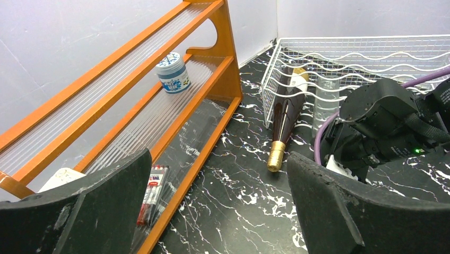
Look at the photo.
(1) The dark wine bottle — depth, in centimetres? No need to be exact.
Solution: 55 centimeters
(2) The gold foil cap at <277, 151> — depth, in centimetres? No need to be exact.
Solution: 48 centimeters
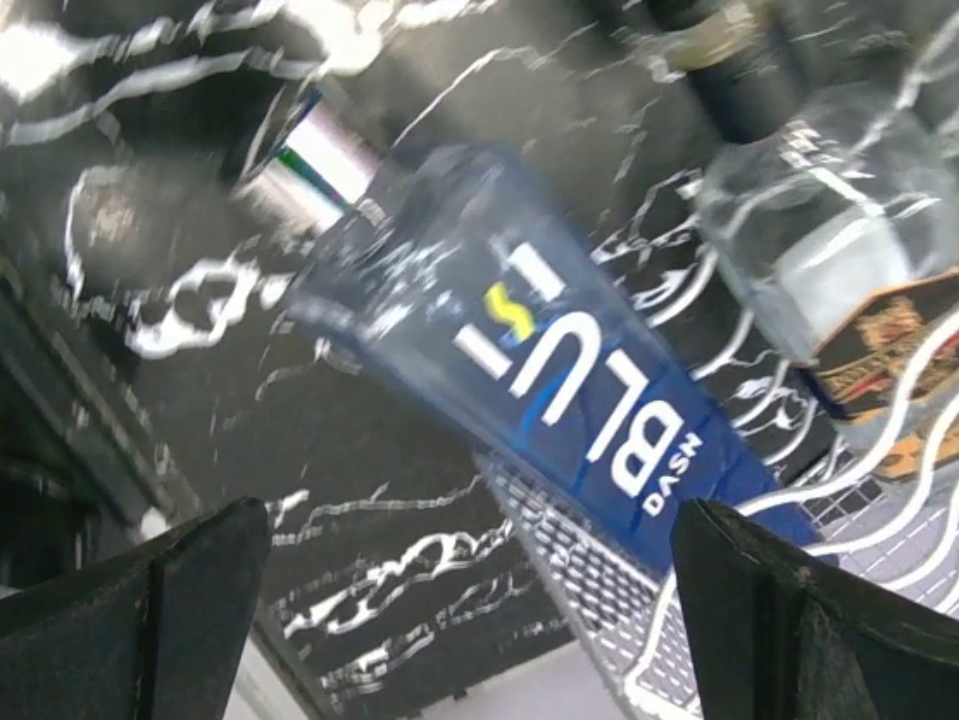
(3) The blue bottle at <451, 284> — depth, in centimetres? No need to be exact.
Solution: 18 centimeters
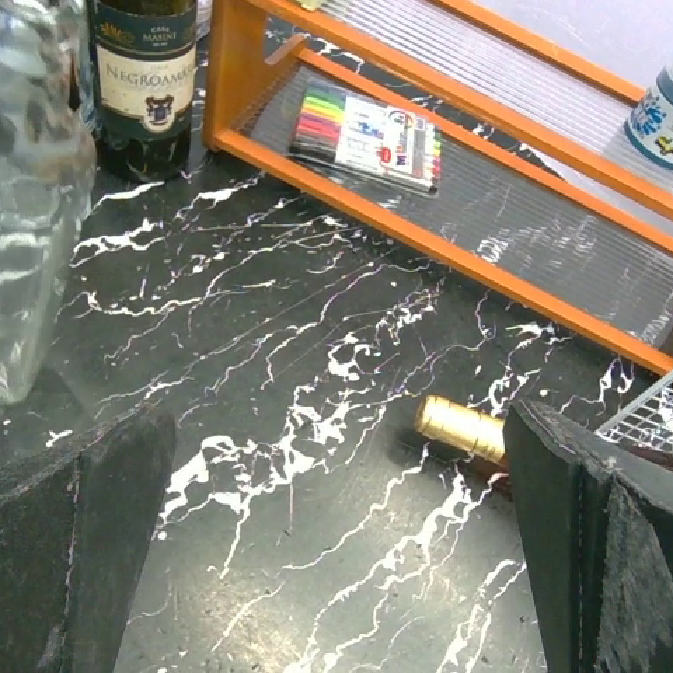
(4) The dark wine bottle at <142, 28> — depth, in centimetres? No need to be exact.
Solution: 39 centimeters
